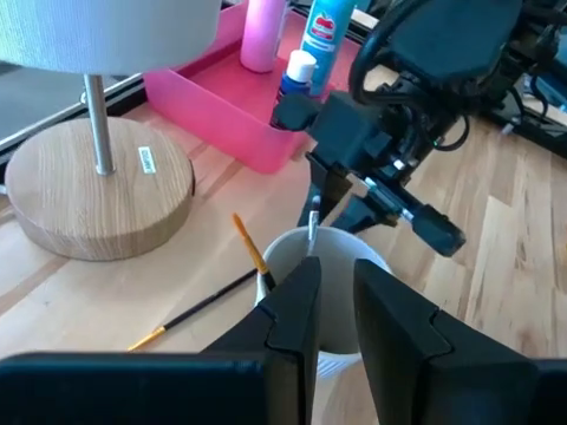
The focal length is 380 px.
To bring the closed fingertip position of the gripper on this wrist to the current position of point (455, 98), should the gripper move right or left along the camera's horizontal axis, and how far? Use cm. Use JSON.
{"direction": "right", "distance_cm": 10.3}

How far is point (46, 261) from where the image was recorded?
29.8 cm

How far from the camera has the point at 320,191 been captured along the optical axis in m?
0.310

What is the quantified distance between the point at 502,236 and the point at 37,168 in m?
0.478

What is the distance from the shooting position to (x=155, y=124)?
0.425 m

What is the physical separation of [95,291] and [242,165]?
0.191m

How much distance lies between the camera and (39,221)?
282mm

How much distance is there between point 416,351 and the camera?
0.060 metres

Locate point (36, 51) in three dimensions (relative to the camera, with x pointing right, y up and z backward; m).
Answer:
(-0.106, 0.069, -0.168)

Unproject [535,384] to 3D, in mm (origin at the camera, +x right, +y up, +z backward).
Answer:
(23, -16, -34)

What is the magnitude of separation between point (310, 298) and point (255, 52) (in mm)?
505

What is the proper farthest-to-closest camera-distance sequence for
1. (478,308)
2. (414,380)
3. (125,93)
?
(125,93) → (478,308) → (414,380)

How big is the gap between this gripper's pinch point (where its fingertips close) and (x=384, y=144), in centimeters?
13.9

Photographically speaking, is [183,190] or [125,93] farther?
[125,93]

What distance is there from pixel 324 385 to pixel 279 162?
223mm

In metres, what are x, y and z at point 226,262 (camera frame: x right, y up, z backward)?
(-0.049, -0.043, -0.333)

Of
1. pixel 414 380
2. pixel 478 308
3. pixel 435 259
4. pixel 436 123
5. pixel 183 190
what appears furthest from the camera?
pixel 435 259

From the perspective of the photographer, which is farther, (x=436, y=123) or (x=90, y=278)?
(x=90, y=278)

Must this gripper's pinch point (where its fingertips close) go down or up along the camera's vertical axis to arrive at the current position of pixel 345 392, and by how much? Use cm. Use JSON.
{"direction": "down", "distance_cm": 11.5}

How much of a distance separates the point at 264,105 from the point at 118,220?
267mm

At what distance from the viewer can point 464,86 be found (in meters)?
0.240

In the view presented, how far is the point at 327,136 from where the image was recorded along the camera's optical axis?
251mm

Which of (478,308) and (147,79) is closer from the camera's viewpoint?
(478,308)

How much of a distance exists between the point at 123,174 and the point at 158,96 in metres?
0.133

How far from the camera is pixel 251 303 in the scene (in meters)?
0.313

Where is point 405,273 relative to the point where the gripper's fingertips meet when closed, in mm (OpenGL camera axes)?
(105, -40, -262)

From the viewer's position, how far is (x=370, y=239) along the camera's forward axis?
39.0 cm
